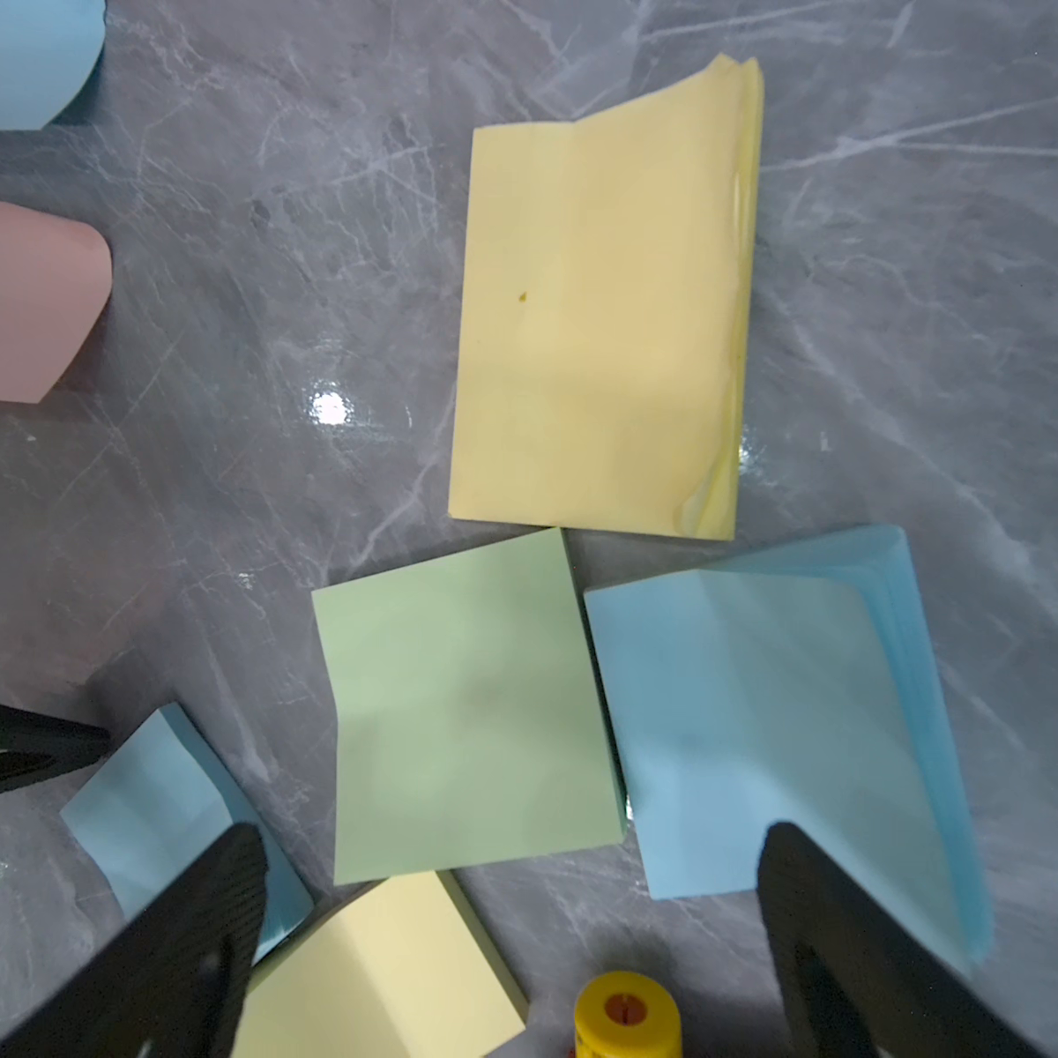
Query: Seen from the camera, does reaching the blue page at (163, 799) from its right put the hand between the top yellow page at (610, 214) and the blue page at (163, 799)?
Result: Yes
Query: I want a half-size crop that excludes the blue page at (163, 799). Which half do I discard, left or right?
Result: Left
